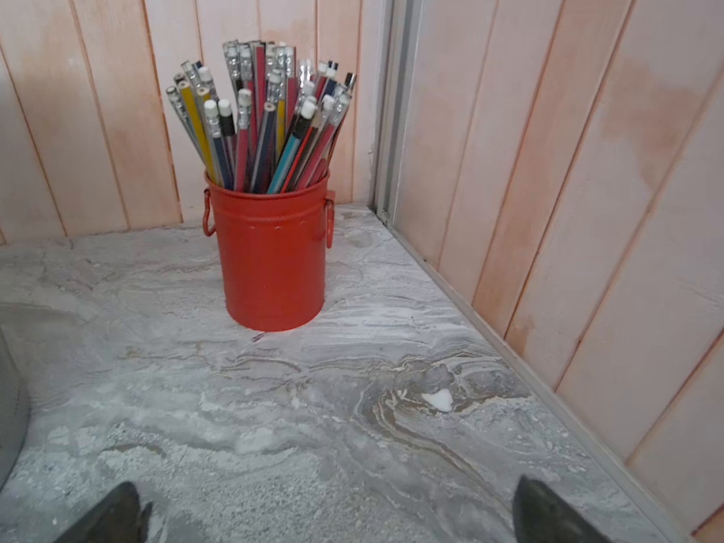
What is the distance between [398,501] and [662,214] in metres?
0.24

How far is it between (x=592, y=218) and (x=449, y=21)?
26.7cm

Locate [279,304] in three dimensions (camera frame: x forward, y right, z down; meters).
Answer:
(0.311, -0.069, 0.026)

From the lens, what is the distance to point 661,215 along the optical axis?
0.27 m

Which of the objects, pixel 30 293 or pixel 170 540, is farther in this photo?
pixel 30 293

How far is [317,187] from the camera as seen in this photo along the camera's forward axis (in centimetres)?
28.6

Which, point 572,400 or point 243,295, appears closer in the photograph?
point 243,295

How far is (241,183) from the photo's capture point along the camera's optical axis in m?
0.26

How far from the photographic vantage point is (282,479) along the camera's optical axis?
223 mm

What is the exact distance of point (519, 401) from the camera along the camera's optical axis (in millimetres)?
288

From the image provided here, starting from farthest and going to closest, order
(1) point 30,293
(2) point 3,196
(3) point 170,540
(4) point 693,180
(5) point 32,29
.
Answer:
(2) point 3,196
(5) point 32,29
(1) point 30,293
(4) point 693,180
(3) point 170,540

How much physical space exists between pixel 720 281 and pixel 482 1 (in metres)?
0.31

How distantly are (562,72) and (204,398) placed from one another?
361mm

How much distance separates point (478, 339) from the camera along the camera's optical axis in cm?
33.6

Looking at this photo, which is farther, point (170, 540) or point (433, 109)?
point (433, 109)

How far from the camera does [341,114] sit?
0.26m

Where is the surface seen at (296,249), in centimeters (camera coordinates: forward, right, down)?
(29.6, -5.2, -1.5)

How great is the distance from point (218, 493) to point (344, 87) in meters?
0.24

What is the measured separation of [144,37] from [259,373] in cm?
36.8

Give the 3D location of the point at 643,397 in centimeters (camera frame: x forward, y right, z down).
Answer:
(29.2, 20.0, 8.5)

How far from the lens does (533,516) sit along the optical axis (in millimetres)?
89

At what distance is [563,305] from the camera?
1.136 ft

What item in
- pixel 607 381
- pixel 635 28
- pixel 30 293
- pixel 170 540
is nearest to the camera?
pixel 170 540
